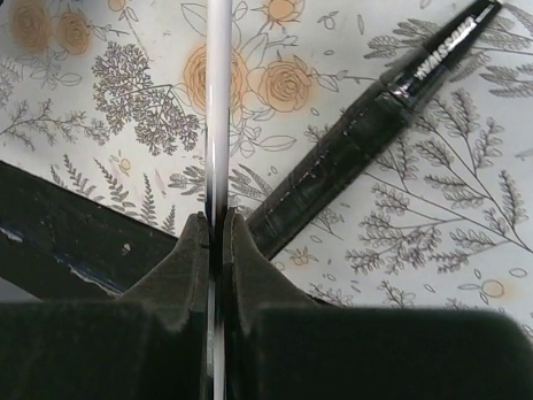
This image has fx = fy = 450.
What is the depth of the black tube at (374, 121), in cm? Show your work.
Actual size ≈ 2.3 cm
Edges: (355, 102), (392, 139)
Apparent size = √((392 - 355)² + (139 - 102)²) = 52 px
Distance from the camera = focal length · actual size / apparent size = 450 · 2.3 / 52 = 19.9 cm
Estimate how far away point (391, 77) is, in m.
0.188
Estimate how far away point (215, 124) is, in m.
0.127
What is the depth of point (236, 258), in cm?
10.2
